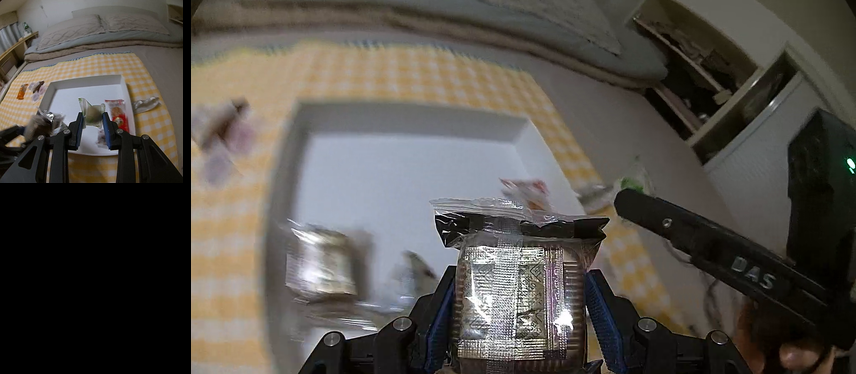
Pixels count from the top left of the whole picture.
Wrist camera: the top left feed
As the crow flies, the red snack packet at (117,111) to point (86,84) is 7 inches.
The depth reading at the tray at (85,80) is 14 inches.
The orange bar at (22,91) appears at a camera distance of 18 inches.
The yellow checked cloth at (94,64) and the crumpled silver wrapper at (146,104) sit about 14 inches from each other.
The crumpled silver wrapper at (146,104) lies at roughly 10 inches from the camera.
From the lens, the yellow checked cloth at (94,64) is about 19 inches away.
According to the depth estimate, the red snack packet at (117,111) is 10 inches from the camera.
